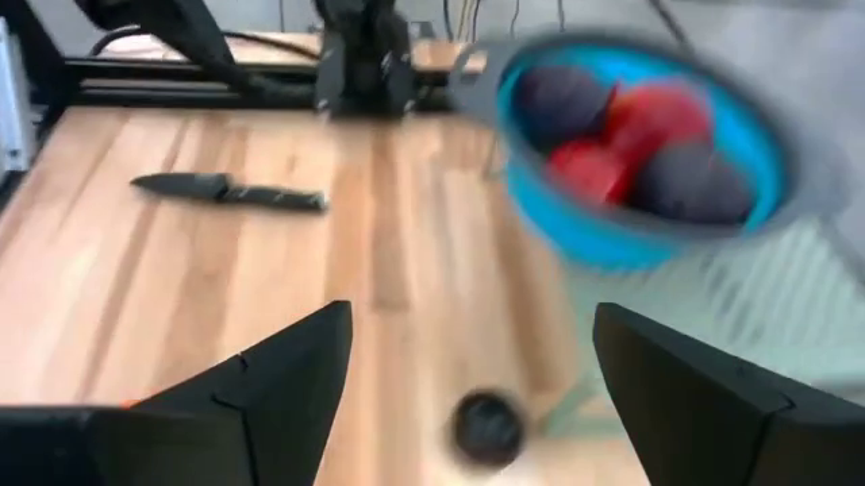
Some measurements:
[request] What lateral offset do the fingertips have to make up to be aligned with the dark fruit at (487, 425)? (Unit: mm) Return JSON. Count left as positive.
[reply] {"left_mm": -26}
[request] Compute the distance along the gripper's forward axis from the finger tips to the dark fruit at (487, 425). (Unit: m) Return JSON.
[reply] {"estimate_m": 0.153}
